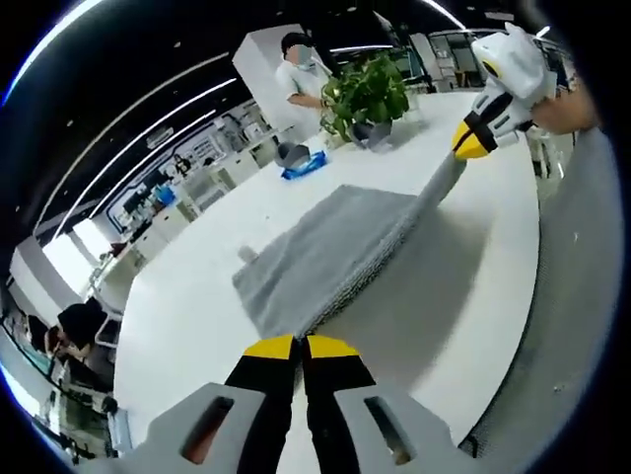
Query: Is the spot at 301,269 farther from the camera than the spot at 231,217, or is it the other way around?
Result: The spot at 231,217.
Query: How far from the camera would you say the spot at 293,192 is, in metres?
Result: About 0.630 m.
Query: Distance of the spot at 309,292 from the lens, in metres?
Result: About 0.300 m.
